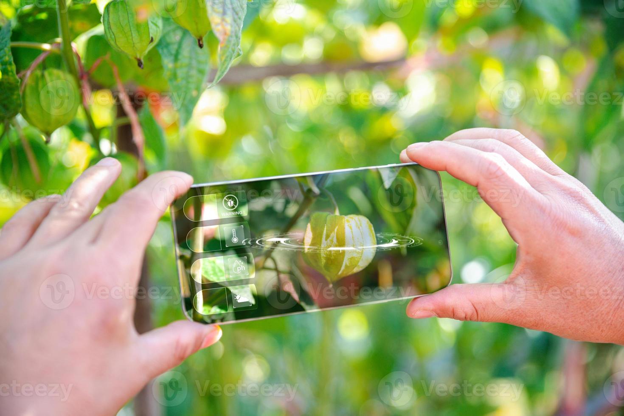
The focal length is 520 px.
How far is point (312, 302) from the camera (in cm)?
29.8
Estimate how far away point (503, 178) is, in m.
0.27
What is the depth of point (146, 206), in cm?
24.5
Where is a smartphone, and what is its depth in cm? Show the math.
Pixel: (310, 243)
Edge pixels: (176, 256), (445, 226)
Size in pixels = √((445 − 176)² + (256 − 226)²) = 271 px
Real size ≈ 15.5 cm
Depth = focal length × real size / size in pixels = 520 × 15.5 / 271 = 29.7 cm
